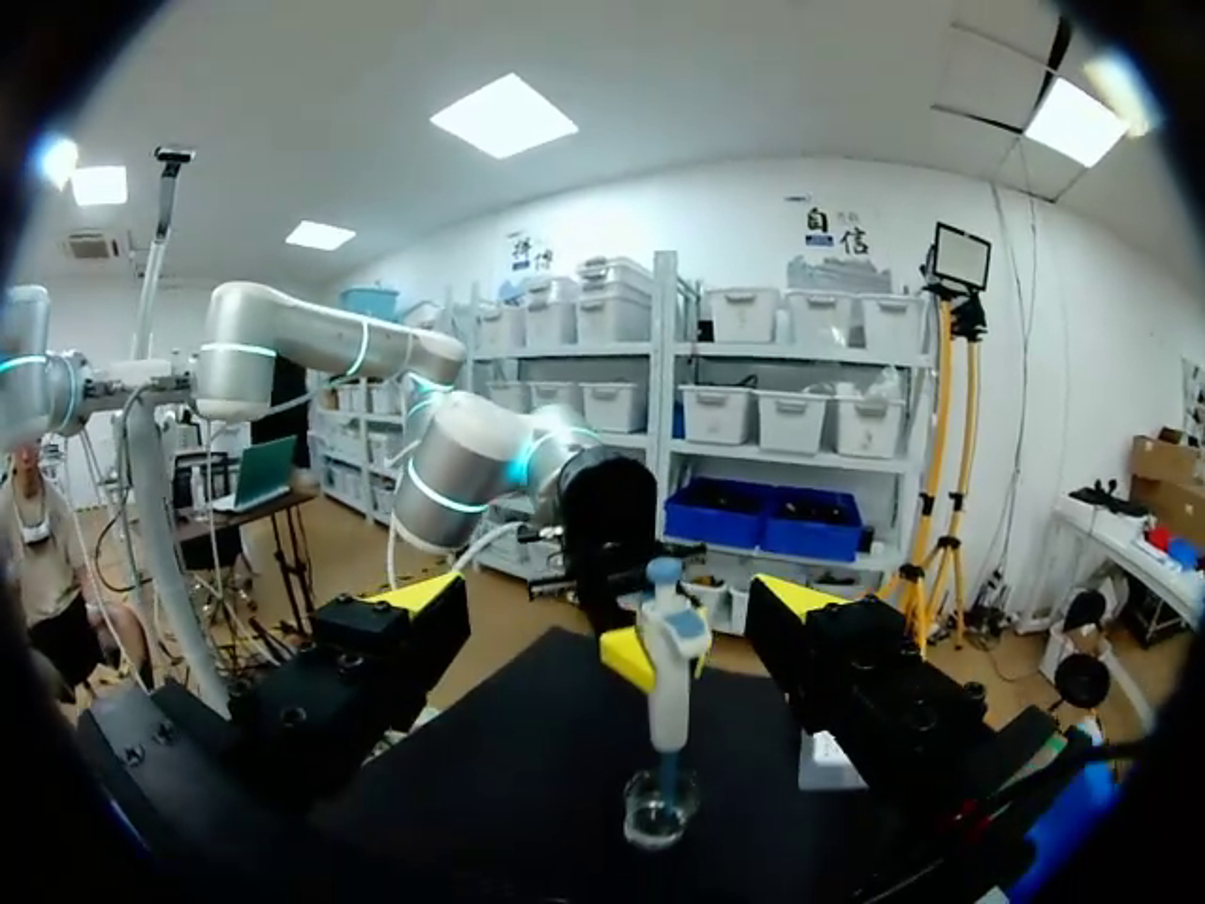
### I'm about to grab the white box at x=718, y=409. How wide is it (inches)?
It's about 10.3 in across.

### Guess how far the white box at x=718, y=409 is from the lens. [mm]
The camera is 1542 mm from the white box at x=718, y=409.

